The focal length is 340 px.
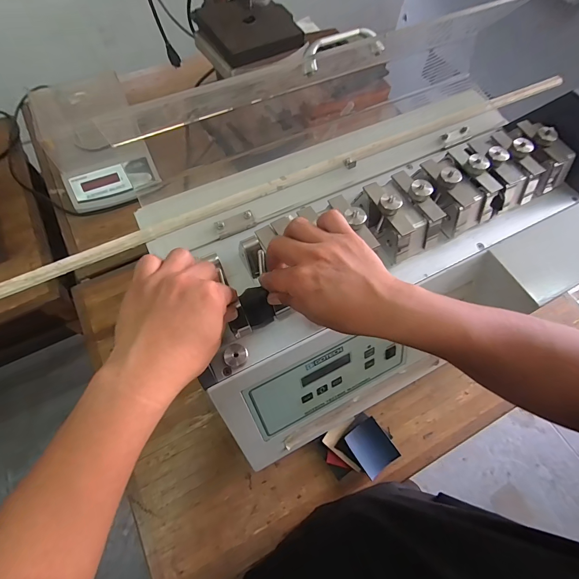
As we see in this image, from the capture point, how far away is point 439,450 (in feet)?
1.866

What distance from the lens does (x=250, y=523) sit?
0.513 m

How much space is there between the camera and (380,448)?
1.774 ft

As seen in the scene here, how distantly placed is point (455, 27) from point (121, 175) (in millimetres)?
1162

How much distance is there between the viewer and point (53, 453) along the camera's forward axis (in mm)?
203

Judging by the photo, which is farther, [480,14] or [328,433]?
[480,14]

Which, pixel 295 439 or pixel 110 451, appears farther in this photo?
pixel 295 439

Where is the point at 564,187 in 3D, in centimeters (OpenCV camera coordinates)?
(38.6, -14.3, 48.3)

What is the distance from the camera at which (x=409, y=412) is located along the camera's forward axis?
59.7cm

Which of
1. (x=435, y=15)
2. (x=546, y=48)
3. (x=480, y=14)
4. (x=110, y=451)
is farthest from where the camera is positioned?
(x=435, y=15)

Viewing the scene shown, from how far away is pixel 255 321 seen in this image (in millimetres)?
376

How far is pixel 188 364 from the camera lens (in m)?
0.245

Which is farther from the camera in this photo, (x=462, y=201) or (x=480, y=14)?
(x=480, y=14)

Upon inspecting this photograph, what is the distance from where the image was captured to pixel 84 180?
734mm

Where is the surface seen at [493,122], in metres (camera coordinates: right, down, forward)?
(0.310, -0.253, 0.522)

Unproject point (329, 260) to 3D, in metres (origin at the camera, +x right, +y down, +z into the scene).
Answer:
(0.032, -0.023, 0.279)

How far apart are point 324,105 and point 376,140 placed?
1.116ft

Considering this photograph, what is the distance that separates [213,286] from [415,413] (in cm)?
48.7

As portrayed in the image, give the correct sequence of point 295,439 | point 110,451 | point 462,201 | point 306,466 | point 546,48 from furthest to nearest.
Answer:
point 546,48 > point 306,466 > point 295,439 > point 462,201 > point 110,451

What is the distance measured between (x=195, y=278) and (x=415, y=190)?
0.276 m

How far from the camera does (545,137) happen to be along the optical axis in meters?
0.440

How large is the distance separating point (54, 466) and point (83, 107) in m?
0.758

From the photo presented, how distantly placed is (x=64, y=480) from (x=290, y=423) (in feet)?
0.983
